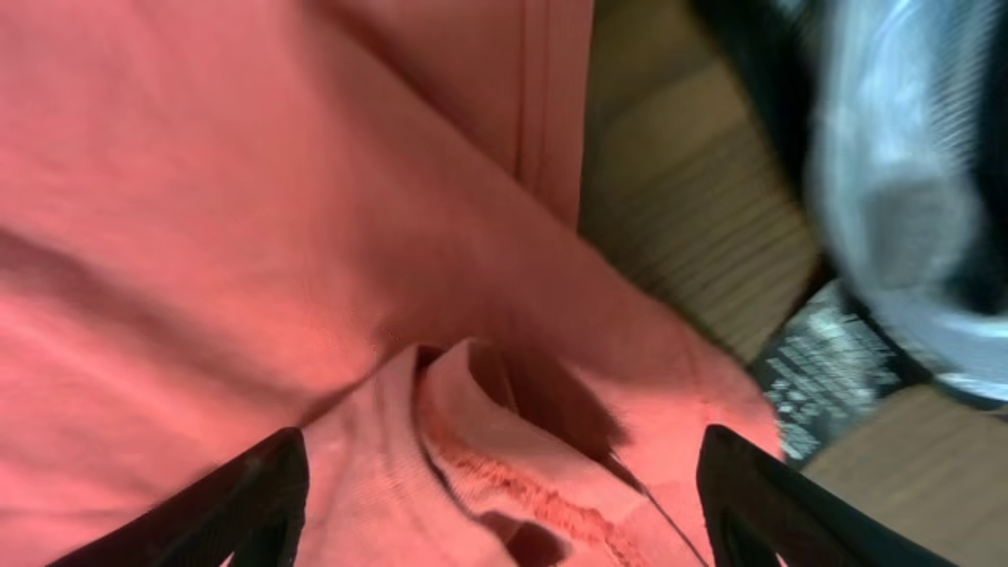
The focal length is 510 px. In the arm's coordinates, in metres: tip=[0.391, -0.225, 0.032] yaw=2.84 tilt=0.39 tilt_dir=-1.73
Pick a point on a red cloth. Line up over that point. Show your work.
Red cloth: pixel (292, 163)
Going straight down, the gripper lands at: (504, 429)
Gap right in the picture ≈ -0.059 m
Gap up in the picture ≈ 0.064 m
Picture right, in the arm's axes = (cos(yaw), sin(yaw)) = (cos(2.84), sin(2.84)) = (-0.955, 0.297)
Picture up, in the arm's axes = (-sin(yaw), cos(yaw)) = (-0.297, -0.955)
Move = gap right · picture right + gap up · picture up = -0.059 · (-0.955, 0.297) + 0.064 · (-0.297, -0.955) = (0.037, -0.079) m
New position = tip + move = (0.391, -0.225) + (0.037, -0.079) = (0.428, -0.304) m
Distance to move = √(0.037² + (-0.079)²) = 0.087 m
Lined up to begin with (within 0.02 m)? 0.087 ≥ 0.02, so no
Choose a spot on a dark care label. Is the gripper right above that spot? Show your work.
Dark care label: pixel (830, 364)
Going straight down, the gripper lands at: (504, 429)
Gap right in the picture ≈ 0.082 m
Gap up in the picture ≈ 0.012 m
Picture right, in the arm's axes = (cos(yaw), sin(yaw)) = (cos(2.84), sin(2.84)) = (-0.955, 0.297)
Picture up, in the arm's axes = (-sin(yaw), cos(yaw)) = (-0.297, -0.955)
Move = gap right · picture right + gap up · picture up = 0.082 · (-0.955, 0.297) + 0.012 · (-0.297, -0.955) = (-0.082, 0.013) m
New position = tip + move = (0.391, -0.225) + (-0.082, 0.013) = (0.309, -0.212) m
Distance to move = √((-0.082)² + 0.013²) = 0.083 m
Lined up (within 0.02 m)? 0.083 ≥ 0.02, so no
